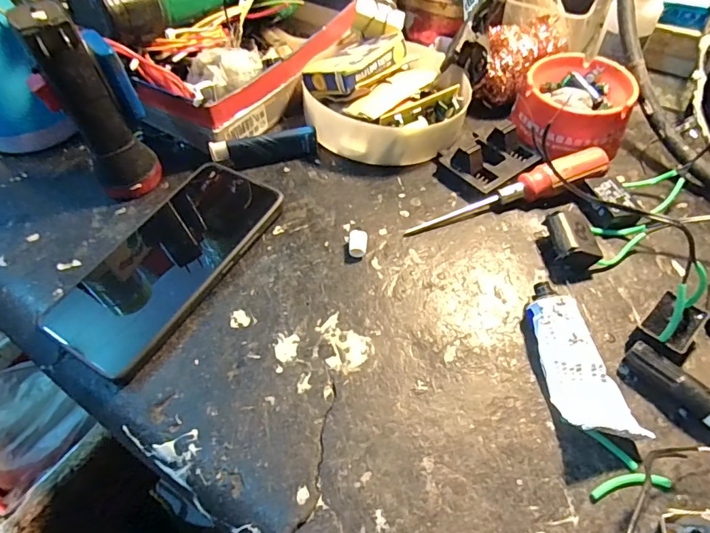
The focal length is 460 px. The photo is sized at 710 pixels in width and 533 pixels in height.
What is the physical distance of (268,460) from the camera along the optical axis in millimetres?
233

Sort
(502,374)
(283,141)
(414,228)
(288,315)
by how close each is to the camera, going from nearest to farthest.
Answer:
(502,374) < (288,315) < (414,228) < (283,141)

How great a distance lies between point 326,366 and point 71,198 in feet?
0.815

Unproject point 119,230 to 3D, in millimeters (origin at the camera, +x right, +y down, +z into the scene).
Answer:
(-171, -26, 333)

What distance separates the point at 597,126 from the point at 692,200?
0.287 ft

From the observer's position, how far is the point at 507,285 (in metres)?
0.291

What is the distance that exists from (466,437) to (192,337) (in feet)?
0.552

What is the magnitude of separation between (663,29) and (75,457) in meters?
0.572

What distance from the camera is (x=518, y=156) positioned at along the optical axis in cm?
35.3

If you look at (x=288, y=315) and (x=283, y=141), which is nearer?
(x=288, y=315)

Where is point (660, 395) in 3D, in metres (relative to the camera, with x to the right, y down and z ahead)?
(0.166, 0.070, 0.248)

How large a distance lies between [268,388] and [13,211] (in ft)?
0.840

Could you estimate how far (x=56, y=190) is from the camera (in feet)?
1.180

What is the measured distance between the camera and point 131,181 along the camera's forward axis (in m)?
0.338

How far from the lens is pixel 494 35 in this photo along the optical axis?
0.372m

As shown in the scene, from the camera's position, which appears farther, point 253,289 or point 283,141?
point 283,141

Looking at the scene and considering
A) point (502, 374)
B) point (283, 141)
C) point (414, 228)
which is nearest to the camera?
point (502, 374)

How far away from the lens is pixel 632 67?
0.347 m

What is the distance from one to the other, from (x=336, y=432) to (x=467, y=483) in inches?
2.74

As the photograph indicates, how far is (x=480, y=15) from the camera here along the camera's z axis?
0.372 metres

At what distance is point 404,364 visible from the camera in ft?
0.859

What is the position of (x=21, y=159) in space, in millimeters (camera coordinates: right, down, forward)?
(-277, -89, 381)

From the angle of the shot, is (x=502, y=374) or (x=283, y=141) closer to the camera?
(x=502, y=374)
